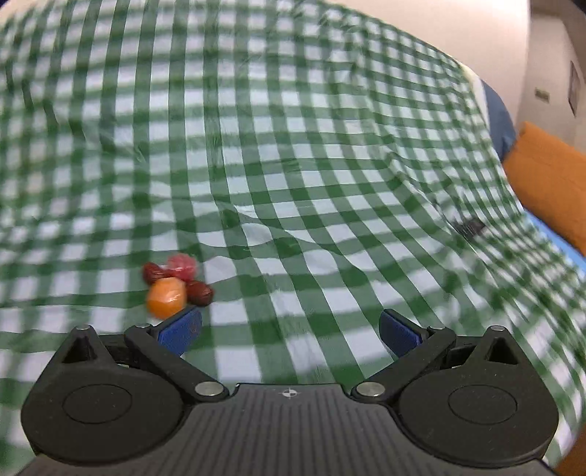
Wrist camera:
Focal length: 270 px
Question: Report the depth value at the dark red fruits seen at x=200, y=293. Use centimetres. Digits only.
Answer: 24.2

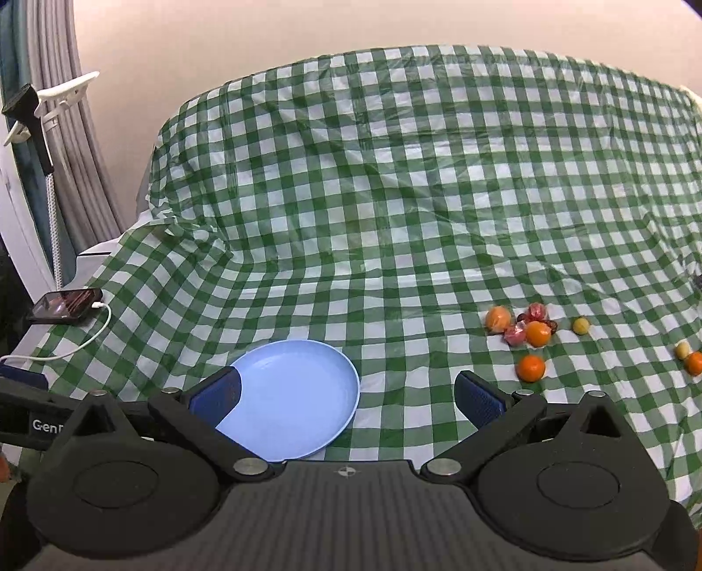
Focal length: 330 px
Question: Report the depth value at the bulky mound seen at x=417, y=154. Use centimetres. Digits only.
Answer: 62.0

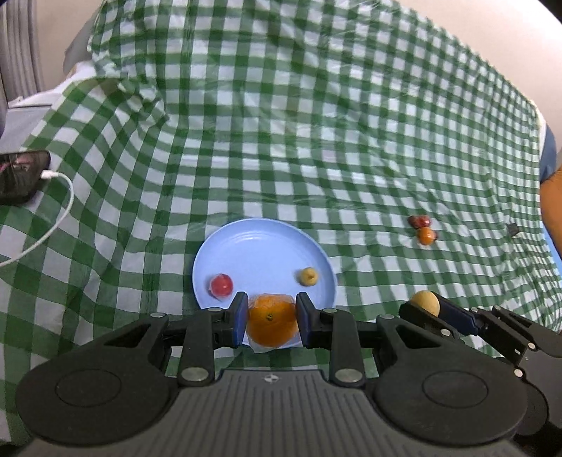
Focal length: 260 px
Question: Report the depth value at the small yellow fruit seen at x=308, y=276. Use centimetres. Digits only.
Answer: 37.0

